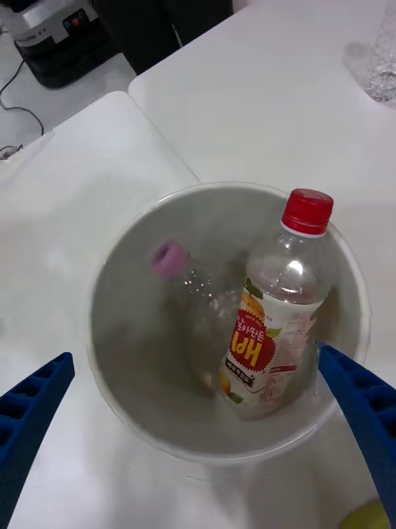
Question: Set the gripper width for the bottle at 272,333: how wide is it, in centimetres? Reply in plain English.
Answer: 5.7 cm or so.

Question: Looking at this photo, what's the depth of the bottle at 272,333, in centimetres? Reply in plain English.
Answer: 25.1 cm, roughly.

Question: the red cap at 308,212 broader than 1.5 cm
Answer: Yep

